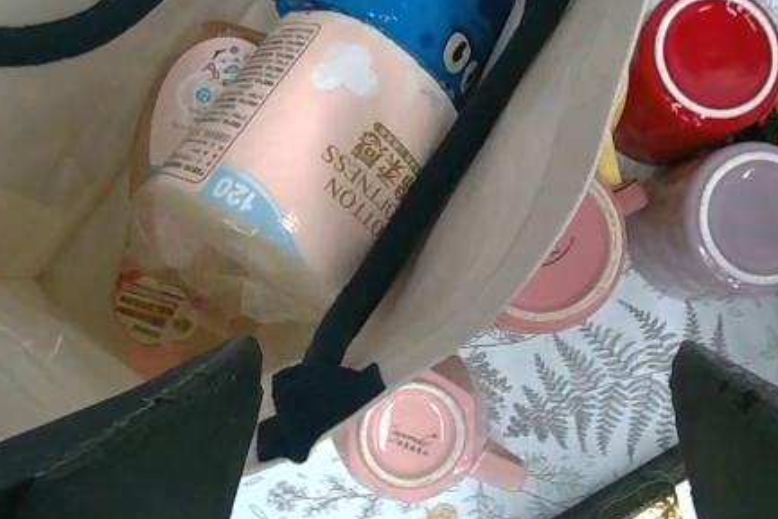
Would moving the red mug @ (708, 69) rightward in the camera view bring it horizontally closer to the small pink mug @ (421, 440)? no
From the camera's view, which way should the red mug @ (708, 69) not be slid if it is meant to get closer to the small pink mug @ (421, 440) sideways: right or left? right
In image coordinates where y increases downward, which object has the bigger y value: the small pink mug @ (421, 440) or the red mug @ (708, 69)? the small pink mug
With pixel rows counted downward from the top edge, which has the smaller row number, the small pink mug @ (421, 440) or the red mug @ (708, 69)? the red mug
